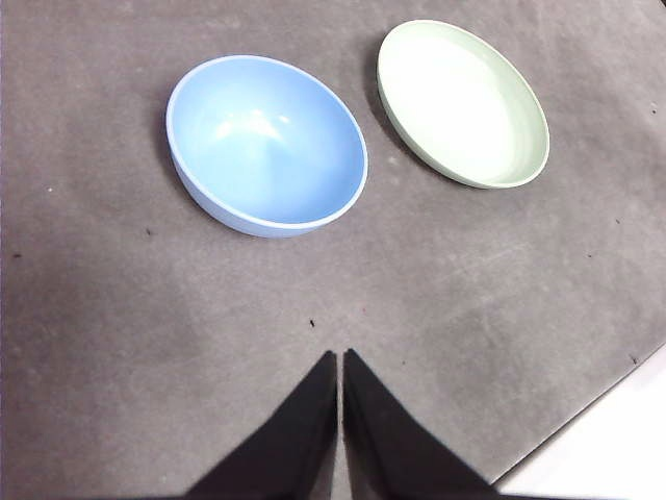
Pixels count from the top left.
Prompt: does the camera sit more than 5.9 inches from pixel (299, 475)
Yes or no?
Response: No.

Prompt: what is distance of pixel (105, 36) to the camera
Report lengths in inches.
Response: Approximately 14.1 inches.

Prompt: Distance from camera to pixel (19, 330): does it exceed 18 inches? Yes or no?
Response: No.

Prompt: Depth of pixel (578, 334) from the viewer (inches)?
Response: Approximately 17.1 inches.

